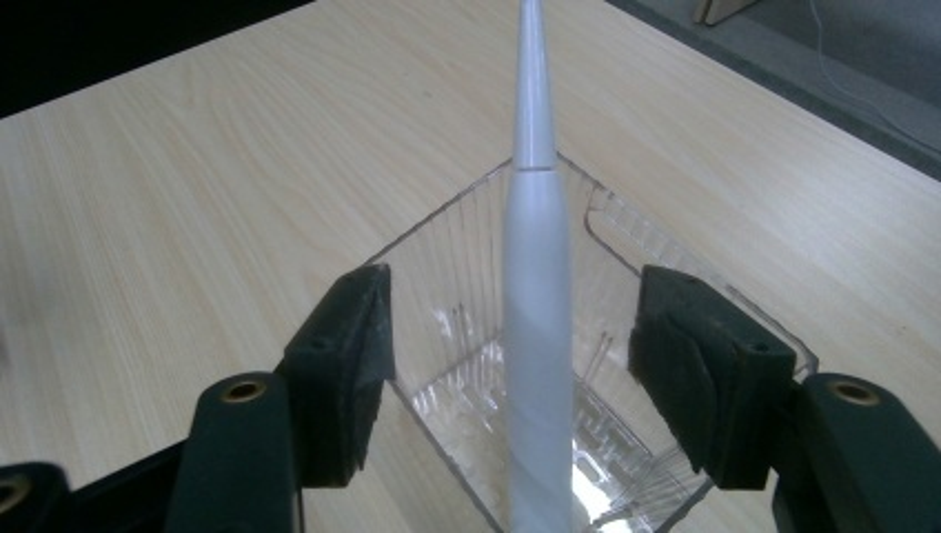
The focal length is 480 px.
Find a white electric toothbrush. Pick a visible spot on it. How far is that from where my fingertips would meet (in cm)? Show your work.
Where the fingertips would meet: pixel (507, 294), depth ≈ 11.2 cm
White electric toothbrush: pixel (538, 260), depth ≈ 15.2 cm
Forward = object depth − fingertip depth = 15.2 − 11.2 = 4.0 cm
Right of the fingertips ≈ 1.3 cm
Down from the fingertips ≈ -0.8 cm
Total distance = √(forward² + right² + down²) = √(4.0² + 1.3² + (-0.8)²) = 4.3 cm
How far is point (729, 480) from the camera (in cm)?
7.5
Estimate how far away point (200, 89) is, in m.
0.385
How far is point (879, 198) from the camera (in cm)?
30.5
